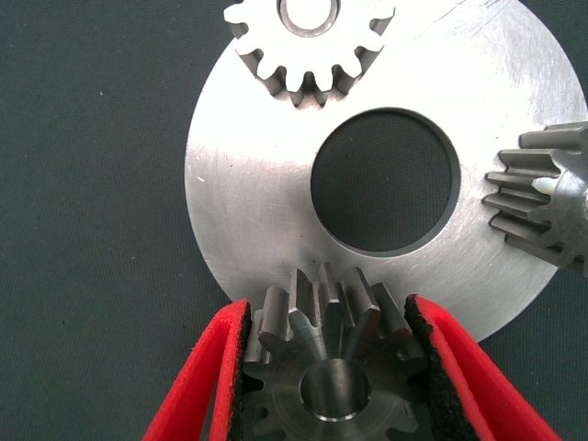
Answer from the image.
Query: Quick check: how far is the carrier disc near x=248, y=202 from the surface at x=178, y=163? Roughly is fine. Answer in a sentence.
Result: In the real scene, the carrier disc near x=248, y=202 and the surface at x=178, y=163 are separated by 0.03 meters, point to point.
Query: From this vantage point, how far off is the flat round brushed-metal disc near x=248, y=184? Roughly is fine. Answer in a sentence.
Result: In this image, the depth of the flat round brushed-metal disc near x=248, y=184 is roughly 0.12 meters.
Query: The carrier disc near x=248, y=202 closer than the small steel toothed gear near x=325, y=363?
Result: No.
